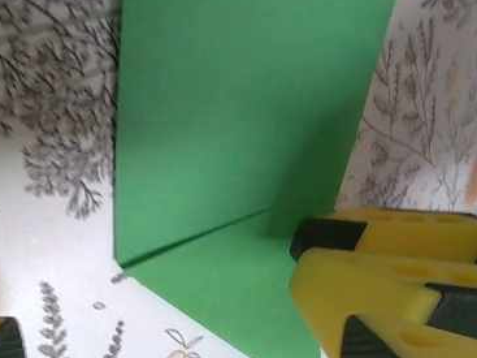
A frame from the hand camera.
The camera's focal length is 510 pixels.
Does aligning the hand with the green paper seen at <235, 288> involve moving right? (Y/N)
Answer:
Y.
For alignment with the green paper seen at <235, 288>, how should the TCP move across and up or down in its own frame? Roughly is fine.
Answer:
Right by 2 centimetres, down by 4 centimetres.
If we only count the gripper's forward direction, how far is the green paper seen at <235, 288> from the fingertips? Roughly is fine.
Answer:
Around 6 centimetres.
